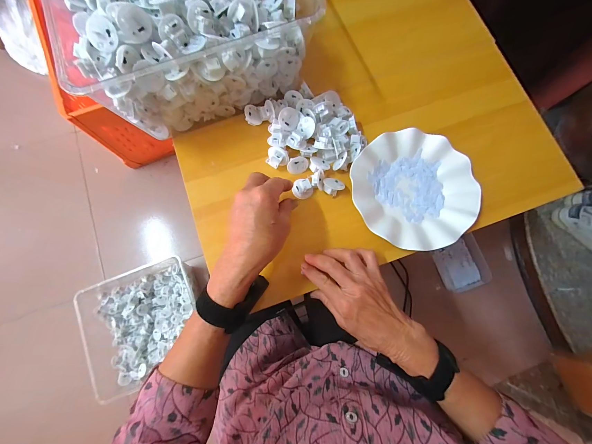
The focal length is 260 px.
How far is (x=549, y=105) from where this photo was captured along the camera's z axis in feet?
3.15

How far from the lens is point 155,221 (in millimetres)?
1012

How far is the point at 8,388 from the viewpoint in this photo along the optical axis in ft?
3.48

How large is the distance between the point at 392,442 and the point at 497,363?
890mm

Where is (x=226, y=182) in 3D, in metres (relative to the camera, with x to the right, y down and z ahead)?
(-0.110, -0.063, 0.406)

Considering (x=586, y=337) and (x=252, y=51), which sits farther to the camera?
(x=586, y=337)

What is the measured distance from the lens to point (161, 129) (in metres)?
0.40

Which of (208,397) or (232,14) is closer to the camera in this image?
(208,397)

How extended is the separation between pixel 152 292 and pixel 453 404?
31.25 inches

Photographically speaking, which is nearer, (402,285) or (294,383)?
(294,383)

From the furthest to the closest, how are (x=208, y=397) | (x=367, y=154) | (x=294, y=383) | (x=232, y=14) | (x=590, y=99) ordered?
1. (x=590, y=99)
2. (x=367, y=154)
3. (x=294, y=383)
4. (x=232, y=14)
5. (x=208, y=397)

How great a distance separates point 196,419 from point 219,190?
286 mm

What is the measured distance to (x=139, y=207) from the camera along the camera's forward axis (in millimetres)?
970

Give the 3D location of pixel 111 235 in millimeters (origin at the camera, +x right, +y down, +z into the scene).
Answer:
(-665, 49, 925)

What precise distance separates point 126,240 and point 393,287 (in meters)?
0.98

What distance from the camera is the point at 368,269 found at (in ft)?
1.11

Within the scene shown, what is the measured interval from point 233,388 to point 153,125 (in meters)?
0.43

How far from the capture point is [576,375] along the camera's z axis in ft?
2.62

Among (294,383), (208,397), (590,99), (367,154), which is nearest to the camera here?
(208,397)

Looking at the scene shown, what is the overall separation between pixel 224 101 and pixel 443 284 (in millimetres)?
879

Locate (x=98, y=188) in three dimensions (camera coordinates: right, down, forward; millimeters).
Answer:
(-714, -119, 926)

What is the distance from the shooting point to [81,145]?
96.3cm

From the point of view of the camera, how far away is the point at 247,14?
30.3 centimetres
